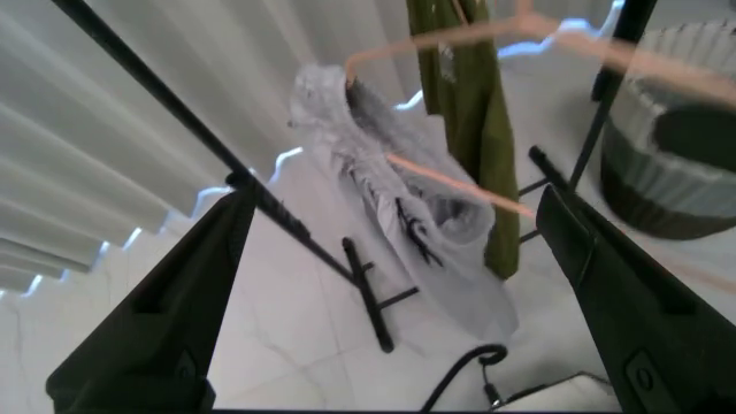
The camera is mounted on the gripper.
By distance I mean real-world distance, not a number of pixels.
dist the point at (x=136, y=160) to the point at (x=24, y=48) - 0.4 m
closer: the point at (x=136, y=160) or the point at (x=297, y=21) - The point at (x=297, y=21)
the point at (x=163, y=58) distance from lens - 1.1 m
